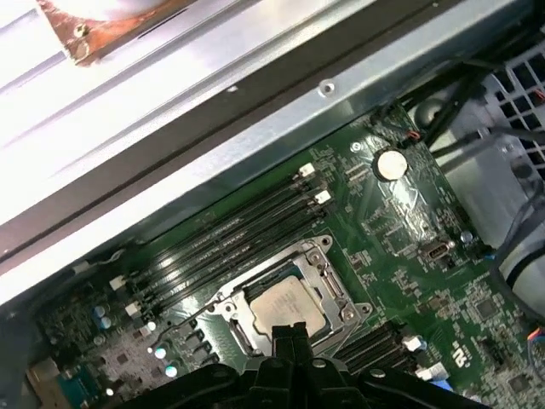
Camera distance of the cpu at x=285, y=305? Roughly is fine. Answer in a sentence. Seen from the camera, the cpu at x=285, y=305 lies at a depth of 231mm.
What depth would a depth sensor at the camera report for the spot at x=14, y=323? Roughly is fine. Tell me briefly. The camera is separated from the spot at x=14, y=323 by 191mm.
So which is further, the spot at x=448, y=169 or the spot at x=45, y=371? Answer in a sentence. Of the spot at x=448, y=169 and the spot at x=45, y=371, the one sitting further away is the spot at x=448, y=169.
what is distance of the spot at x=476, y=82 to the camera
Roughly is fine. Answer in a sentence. The spot at x=476, y=82 has a depth from the camera of 240mm.
